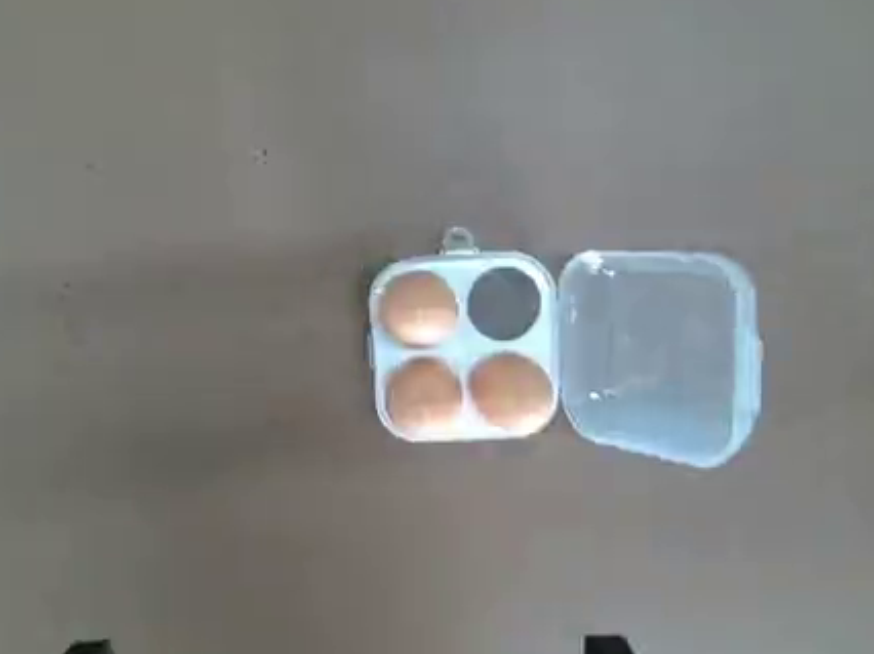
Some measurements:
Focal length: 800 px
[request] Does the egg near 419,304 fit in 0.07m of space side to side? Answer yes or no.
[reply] yes
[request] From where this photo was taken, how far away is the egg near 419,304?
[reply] The camera is 43.1cm from the egg near 419,304.
